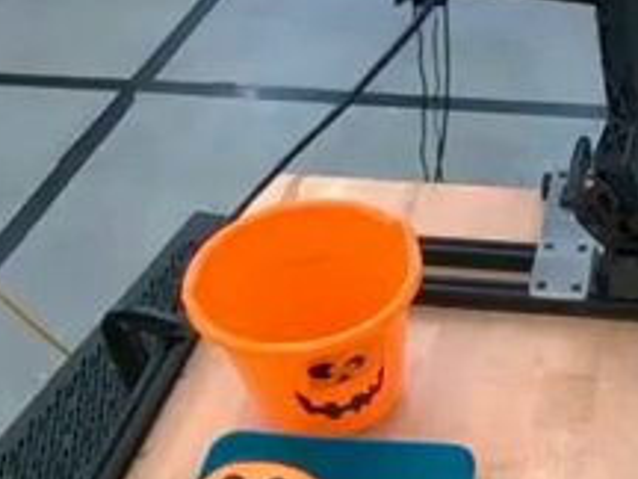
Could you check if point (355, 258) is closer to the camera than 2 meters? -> Yes.
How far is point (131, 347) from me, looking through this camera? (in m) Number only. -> 0.86
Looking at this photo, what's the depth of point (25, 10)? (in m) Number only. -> 3.52
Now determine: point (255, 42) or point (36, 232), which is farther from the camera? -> point (255, 42)
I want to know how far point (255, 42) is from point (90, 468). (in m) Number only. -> 2.52
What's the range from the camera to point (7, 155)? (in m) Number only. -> 2.80
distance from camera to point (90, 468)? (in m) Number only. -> 0.74
